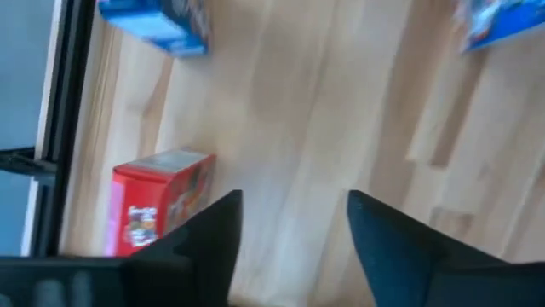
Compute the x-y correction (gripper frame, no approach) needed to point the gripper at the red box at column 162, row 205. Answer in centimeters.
left by 8.6 cm, then down by 3.9 cm
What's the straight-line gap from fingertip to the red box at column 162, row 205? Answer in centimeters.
11.6 cm
